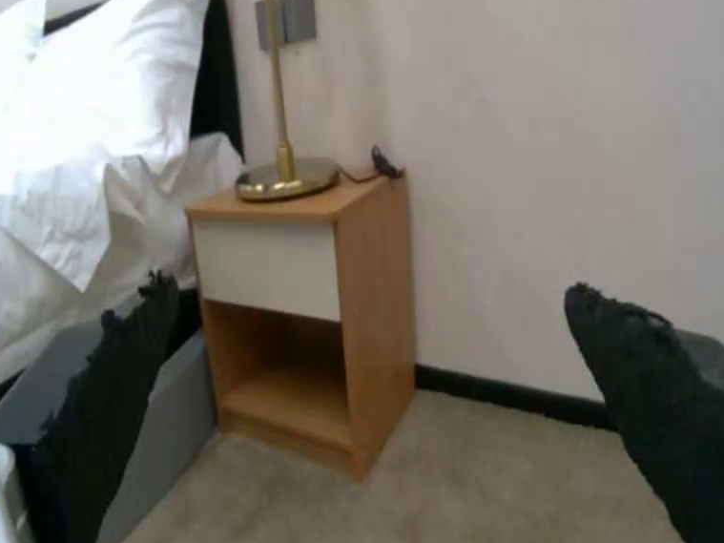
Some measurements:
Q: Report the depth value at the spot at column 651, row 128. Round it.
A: 87 cm
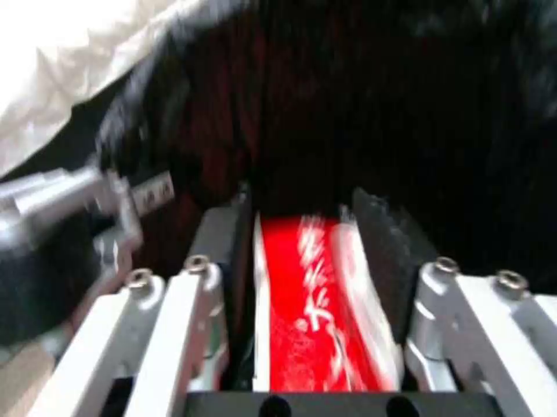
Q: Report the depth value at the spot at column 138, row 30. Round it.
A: 54 cm
